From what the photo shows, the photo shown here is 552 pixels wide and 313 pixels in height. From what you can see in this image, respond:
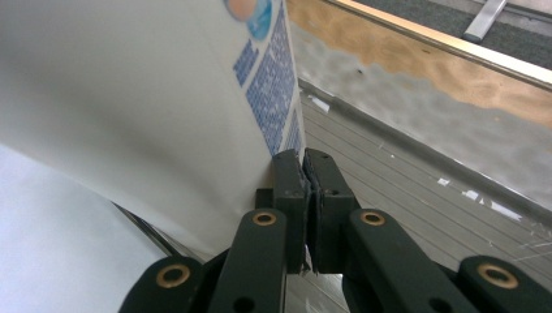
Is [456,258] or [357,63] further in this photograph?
[357,63]

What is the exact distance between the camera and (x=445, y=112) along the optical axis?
0.167 meters

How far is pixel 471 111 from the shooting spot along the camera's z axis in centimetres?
15.5

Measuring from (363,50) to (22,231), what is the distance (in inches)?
9.98

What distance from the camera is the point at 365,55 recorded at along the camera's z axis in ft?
0.576

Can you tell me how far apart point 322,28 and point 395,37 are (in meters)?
0.049

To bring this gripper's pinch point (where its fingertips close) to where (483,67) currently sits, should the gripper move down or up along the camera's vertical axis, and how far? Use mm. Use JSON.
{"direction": "up", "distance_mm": 49}

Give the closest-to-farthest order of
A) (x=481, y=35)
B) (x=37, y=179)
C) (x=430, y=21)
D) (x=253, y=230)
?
(x=253, y=230)
(x=37, y=179)
(x=481, y=35)
(x=430, y=21)

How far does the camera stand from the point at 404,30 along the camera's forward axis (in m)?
0.147

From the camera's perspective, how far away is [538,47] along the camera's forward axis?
41.42 inches

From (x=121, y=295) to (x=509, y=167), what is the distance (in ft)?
0.791

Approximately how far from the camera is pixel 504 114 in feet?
0.472

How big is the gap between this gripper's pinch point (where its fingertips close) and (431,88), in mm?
104

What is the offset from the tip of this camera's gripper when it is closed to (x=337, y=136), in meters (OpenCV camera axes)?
(0.036, -0.021, 0.092)

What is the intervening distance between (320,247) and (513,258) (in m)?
0.150

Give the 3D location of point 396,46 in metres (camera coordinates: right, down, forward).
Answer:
(0.067, -0.061, 0.156)

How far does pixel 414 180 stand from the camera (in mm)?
185

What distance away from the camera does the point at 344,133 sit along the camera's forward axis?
205 millimetres

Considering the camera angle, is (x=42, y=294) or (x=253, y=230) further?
(x=42, y=294)

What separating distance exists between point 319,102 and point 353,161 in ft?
0.181

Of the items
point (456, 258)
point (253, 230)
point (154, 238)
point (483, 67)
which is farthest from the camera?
point (154, 238)

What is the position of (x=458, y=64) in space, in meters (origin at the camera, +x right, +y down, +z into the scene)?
(0.092, -0.046, 0.140)

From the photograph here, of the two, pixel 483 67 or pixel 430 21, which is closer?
pixel 483 67

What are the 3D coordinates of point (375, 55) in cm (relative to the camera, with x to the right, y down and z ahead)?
(6.0, -6.1, 17.0)

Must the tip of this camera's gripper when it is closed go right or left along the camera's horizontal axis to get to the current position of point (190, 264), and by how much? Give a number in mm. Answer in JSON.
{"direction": "left", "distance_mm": 27}

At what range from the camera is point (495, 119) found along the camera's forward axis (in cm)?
14.9

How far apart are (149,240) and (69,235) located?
56mm
